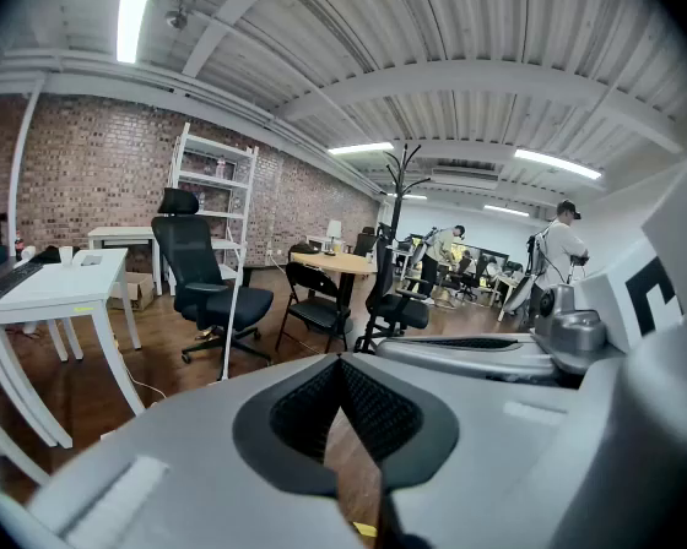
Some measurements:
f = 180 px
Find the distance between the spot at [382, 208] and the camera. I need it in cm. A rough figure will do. 629
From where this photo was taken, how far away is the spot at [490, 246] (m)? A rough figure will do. 4.58
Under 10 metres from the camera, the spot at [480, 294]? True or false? true
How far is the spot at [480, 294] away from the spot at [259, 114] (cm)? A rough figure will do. 664
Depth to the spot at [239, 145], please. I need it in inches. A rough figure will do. 91
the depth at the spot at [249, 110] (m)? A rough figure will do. 1.91
